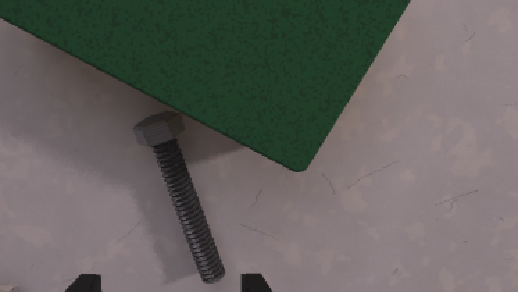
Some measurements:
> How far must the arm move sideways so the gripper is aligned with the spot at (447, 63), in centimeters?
right by 9.9 cm
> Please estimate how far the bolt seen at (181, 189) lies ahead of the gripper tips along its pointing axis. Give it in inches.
2.2 in
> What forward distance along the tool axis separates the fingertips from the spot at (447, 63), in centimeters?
7.0 cm
